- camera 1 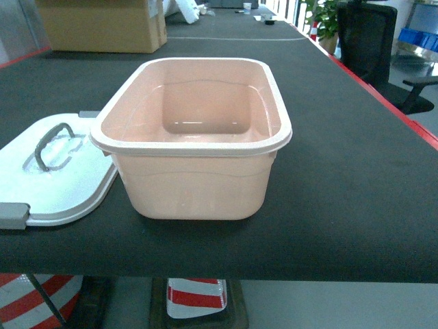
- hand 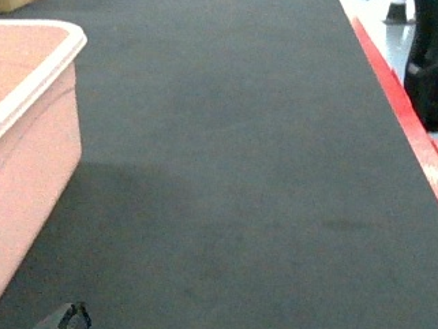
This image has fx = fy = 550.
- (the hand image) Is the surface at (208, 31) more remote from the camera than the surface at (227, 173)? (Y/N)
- Y
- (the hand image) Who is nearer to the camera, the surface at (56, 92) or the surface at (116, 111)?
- The surface at (56, 92)
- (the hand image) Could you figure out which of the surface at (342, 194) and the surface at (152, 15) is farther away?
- The surface at (152, 15)
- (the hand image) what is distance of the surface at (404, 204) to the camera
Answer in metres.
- 0.53 m
